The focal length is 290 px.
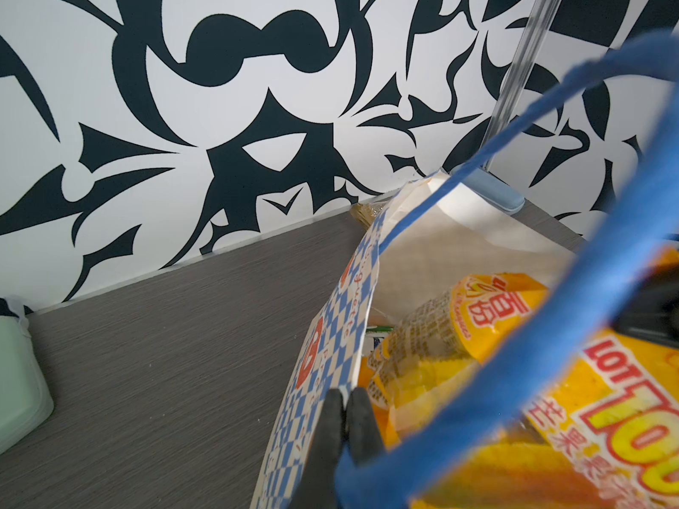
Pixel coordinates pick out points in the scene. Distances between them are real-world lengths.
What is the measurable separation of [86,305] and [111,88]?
31.5 cm

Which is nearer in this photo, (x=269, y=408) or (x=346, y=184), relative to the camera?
(x=269, y=408)

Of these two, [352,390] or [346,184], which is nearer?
[352,390]

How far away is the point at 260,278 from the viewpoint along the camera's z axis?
0.516 m

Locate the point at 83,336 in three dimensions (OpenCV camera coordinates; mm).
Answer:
(-379, 113, 435)

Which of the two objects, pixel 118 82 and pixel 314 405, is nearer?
pixel 314 405

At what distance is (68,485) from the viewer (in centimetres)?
33.0

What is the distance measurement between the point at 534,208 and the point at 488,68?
323 millimetres

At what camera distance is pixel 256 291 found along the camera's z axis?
497mm

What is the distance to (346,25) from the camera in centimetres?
44.1

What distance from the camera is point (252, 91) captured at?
437 mm

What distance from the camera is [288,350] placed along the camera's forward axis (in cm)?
43.3

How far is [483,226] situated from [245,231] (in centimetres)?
47.7

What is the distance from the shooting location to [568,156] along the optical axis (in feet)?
2.105

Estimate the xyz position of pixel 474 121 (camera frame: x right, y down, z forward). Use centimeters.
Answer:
(35.0, -32.2, 72.5)

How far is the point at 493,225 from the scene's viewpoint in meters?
0.221

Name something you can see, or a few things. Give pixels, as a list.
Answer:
- blue cord handle (545, 353)

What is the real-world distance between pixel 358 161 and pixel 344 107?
0.119 m
